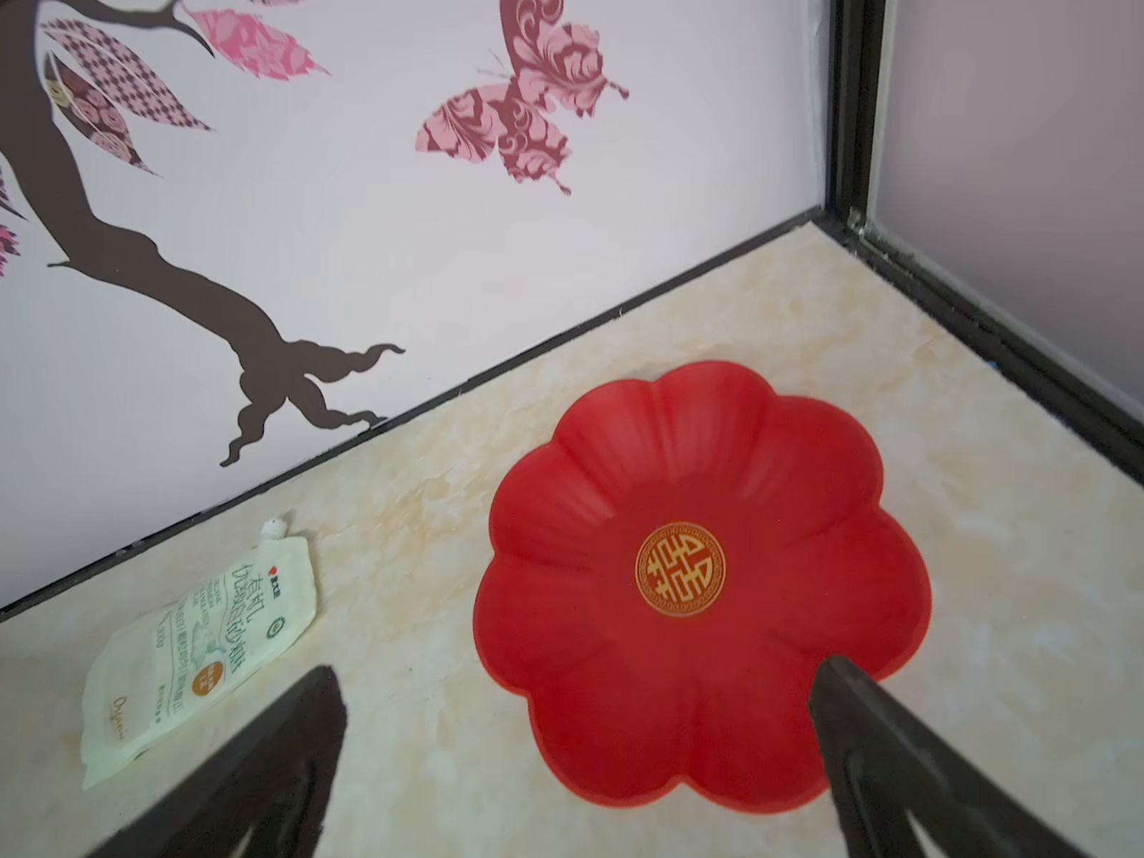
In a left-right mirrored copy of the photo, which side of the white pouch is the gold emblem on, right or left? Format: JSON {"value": "left"}
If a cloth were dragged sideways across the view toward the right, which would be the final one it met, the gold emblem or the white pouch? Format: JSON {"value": "the gold emblem"}
